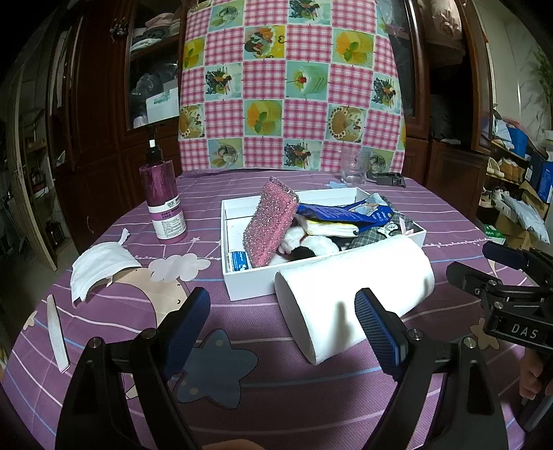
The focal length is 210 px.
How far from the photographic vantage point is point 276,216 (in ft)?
0.749

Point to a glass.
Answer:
(352, 168)

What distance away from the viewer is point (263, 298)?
0.700ft

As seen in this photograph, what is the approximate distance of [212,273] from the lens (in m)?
0.249

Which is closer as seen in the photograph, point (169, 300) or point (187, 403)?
point (187, 403)

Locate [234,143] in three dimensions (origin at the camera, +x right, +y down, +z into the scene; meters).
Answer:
(-0.147, -0.281, 0.617)

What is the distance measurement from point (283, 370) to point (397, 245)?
0.492 ft

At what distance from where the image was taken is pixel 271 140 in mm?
605

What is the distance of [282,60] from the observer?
443 mm

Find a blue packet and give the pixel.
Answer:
(342, 212)

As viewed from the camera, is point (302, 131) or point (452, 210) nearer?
point (452, 210)

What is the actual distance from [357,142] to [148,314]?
663 mm

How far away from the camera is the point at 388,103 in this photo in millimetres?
486

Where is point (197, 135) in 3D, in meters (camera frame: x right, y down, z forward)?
(-0.274, -0.314, 0.601)

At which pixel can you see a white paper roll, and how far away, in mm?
[328,291], 142 mm

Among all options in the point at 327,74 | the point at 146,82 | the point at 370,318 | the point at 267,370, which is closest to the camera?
the point at 370,318

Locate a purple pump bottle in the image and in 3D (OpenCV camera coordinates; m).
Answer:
(164,204), at (-0.176, -0.042, 0.283)

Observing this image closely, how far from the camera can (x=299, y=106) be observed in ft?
1.730

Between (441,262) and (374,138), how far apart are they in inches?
18.62

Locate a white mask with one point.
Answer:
(98,264)

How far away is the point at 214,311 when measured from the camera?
19.8 centimetres

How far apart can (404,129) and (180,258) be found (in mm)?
722

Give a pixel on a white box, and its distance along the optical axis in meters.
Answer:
(255,282), 0.204 meters
